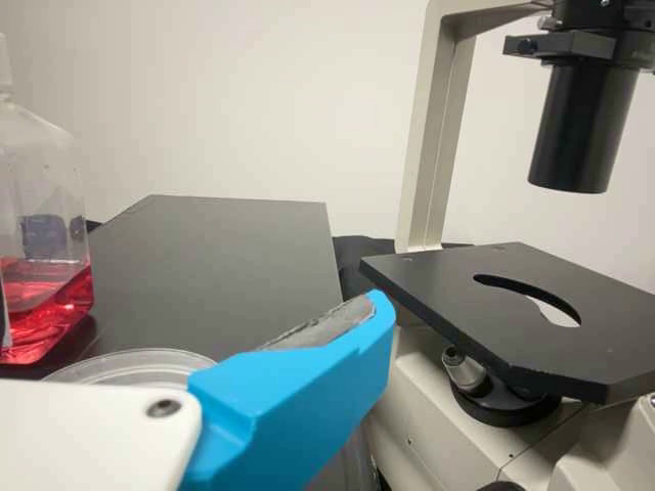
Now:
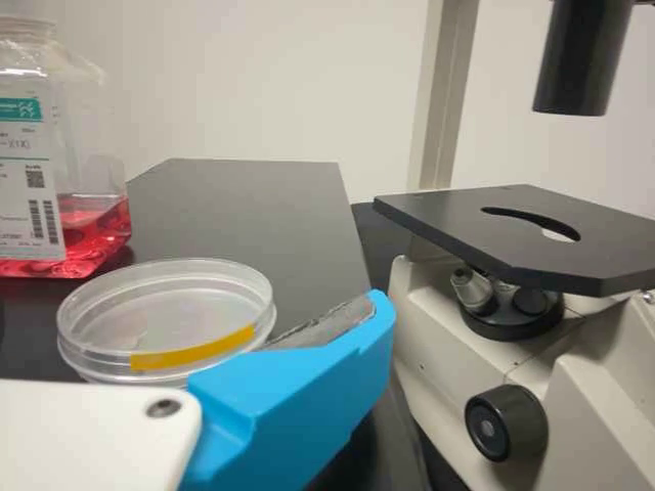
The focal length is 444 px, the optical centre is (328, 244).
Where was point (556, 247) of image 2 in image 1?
[557, 334]
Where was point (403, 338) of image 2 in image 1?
[390, 404]
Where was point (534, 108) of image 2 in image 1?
[530, 181]
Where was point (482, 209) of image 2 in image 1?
[474, 277]
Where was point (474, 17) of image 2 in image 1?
[467, 74]
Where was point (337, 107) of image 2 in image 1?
[326, 139]
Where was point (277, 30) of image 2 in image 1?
[268, 61]
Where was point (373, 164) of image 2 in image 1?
[361, 196]
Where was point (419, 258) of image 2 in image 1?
[407, 323]
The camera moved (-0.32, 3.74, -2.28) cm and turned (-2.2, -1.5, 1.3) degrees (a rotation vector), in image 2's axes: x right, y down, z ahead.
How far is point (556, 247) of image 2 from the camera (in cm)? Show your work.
In image 1: (557, 334)
Lens distortion: small
Corrected for the turn = (557, 334) rotated by (2.2, 1.5, -1.3) degrees = (572, 312)
Parallax in y = 312 - 247 = 65 px
Pixels from centre = 312 - 244 = 68 px
Depth = (focal length × move down - pixels from centre × move ahead) / parallax = (444 × 3.74 - 68 × (-2.28)) / 65 = (1660.56 - (-155.04)) / 65 = 1815.6 / 65 = 27.9 cm
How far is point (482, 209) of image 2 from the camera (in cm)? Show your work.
In image 1: (474, 277)
Lens distortion: small
Corrected for the turn = (474, 277) rotated by (2.2, 1.5, -1.3) degrees = (487, 257)
Parallax in y = 257 - 209 = 48 px
Pixels from centre = 257 - 244 = 13 px
Depth = (focal length × move down - pixels from centre × move ahead) / parallax = (444 × 3.74 - 13 × (-2.28)) / 48 = (1660.56 - (-29.64)) / 48 = 1690.2 / 48 = 35.2 cm
